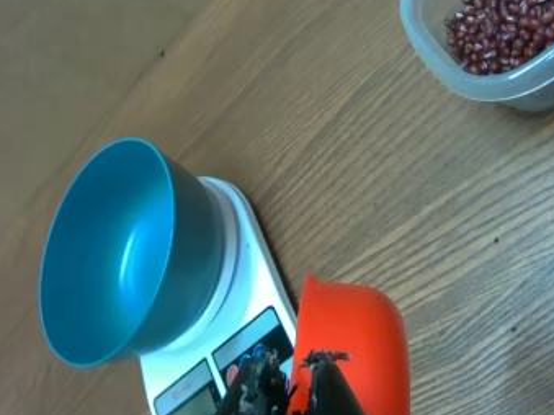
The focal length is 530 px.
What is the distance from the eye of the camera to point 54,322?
0.419m

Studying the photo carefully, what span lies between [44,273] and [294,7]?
0.315m

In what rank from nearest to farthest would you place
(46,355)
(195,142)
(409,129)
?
(409,129) < (195,142) < (46,355)

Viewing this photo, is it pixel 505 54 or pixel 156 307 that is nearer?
pixel 505 54

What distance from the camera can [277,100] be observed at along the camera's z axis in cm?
46.5

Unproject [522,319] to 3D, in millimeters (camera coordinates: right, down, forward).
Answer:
(134, 61, 284)

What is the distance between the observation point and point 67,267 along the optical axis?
0.449m

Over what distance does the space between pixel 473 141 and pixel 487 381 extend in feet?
0.475

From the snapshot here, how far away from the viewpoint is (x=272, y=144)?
45.2cm

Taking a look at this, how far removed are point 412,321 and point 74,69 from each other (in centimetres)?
47.3

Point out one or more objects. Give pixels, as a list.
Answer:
- orange-red scoop (355, 360)

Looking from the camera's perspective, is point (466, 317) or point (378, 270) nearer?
point (466, 317)

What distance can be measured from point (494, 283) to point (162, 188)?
0.272 m

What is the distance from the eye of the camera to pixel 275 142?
45.1cm

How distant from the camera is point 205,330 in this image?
0.410 meters

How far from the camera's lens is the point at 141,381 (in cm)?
48.3

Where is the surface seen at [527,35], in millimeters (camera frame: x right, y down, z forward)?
(134, -92, 274)

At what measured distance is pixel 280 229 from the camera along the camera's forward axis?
421 mm
